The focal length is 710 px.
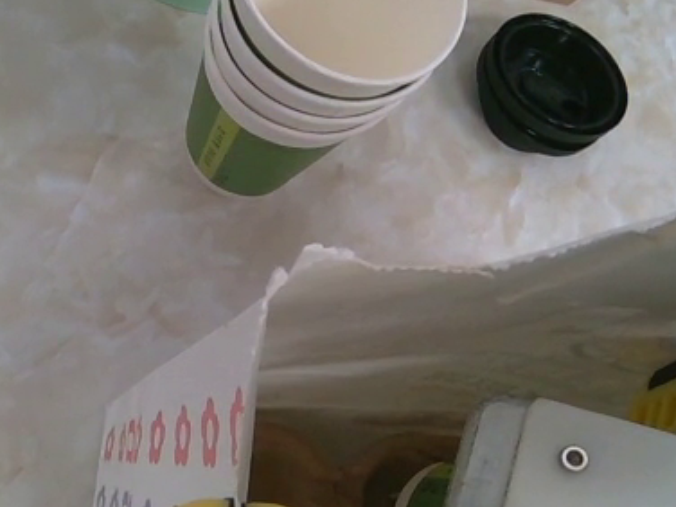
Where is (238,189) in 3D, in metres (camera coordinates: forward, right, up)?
(0.369, -0.053, 0.033)

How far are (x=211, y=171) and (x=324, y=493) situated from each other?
168mm

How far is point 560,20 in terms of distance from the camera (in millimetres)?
466

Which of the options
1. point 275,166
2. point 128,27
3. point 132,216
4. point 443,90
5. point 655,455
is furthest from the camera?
point 443,90

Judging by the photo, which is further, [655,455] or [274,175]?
[274,175]

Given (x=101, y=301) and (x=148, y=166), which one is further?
(x=148, y=166)

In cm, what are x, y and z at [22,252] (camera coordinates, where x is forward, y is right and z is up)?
(33.4, -15.6, 0.1)

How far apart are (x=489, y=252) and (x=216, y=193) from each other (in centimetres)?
16.9

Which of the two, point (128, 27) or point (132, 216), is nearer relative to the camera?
point (132, 216)

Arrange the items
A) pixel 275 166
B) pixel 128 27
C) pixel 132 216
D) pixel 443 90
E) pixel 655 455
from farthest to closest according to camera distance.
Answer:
pixel 443 90
pixel 128 27
pixel 132 216
pixel 275 166
pixel 655 455

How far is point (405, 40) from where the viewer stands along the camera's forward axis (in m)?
0.29

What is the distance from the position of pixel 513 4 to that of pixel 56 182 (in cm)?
32.6

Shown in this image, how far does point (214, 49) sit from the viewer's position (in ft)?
0.90

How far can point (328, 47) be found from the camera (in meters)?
0.33

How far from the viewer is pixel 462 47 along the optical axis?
1.554 feet

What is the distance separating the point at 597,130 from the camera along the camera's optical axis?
44.7cm

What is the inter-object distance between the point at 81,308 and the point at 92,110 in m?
0.11

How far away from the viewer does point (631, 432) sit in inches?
5.88

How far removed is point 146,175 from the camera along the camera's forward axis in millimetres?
370

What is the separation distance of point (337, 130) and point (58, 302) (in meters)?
0.16

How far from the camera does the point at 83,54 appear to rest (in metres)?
0.37

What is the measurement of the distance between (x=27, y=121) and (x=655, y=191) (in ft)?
1.31

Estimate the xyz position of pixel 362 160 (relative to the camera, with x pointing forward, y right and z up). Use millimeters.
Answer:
(423, 13, 54)
